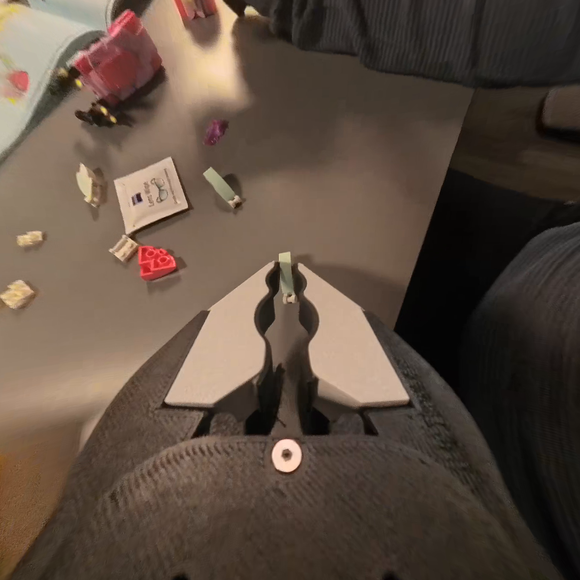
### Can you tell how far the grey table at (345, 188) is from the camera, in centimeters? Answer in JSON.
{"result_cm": 17.6}

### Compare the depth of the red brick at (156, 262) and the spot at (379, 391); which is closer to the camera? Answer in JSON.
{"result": "spot at (379, 391)"}

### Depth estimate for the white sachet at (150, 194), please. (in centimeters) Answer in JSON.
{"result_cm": 18.8}

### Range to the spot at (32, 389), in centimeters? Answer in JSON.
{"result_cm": 15.9}

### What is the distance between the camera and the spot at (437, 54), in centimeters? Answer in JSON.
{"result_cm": 17.3}

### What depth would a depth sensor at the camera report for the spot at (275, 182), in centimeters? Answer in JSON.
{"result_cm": 18.3}

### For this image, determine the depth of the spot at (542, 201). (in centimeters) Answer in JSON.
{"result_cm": 25.4}

